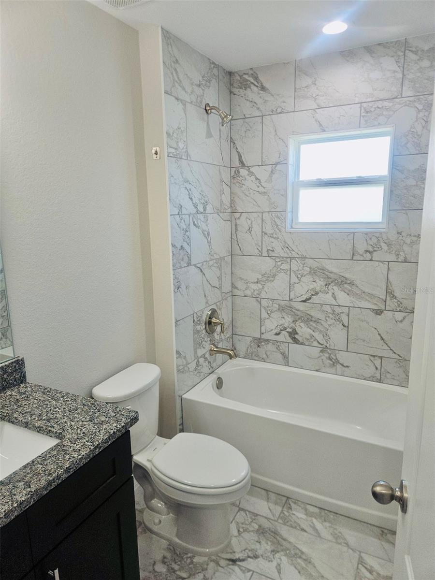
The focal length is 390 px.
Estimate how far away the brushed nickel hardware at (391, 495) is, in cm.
86.6
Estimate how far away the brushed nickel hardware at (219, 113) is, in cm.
234.1
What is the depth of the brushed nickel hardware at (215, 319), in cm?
261.6
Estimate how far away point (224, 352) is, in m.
2.59
